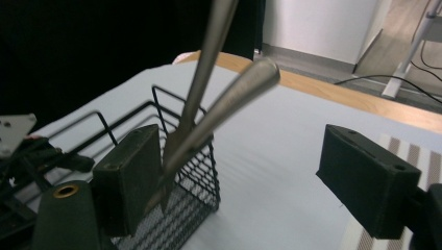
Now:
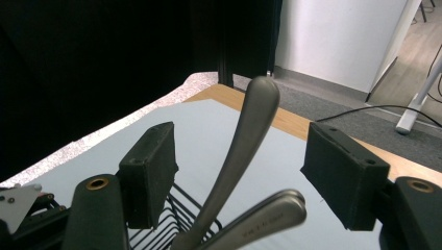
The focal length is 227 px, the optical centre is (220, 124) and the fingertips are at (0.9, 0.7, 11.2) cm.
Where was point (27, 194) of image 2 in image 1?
[22, 123]
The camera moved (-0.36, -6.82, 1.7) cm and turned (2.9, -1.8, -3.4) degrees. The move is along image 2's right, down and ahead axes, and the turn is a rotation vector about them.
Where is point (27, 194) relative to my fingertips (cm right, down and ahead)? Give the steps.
Match in image 1: (22, 123)
Lens distortion: small
Without the rotation = (22, 123) rotated by (-2.9, 1.8, 3.4) degrees = (34, 123)
Shift in y = 123 − 194 = -71 px
Pixels from centre = 123 − 124 = -1 px
Depth = (focal length × move down − pixels from centre × move ahead) / shift = (227 × (-6.82) − (-1) × 1.7) / (-71) = (-1548.14 − (-1.7)) / (-71) = -1546.44 / (-71) = 21.8 cm
Right of the camera ≈ -18.7 cm
Down from the camera ≈ 6.8 cm
From the fingertips = (right, down, depth) − fingertips = (-18.7, 6.8, 21.8) − (0.9, 0.7, 11.2) = (-19.6, 6.1, 10.6) cm
Is that point where the fingertips would close? no
